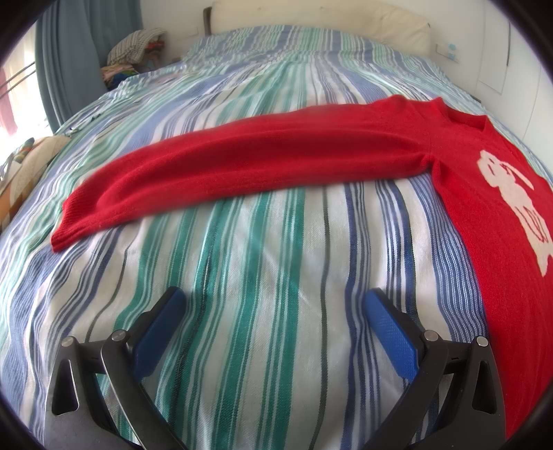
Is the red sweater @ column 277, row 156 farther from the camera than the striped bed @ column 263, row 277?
yep
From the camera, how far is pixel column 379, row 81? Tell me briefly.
About 34.2 cm from the camera.
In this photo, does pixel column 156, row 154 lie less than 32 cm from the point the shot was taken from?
yep
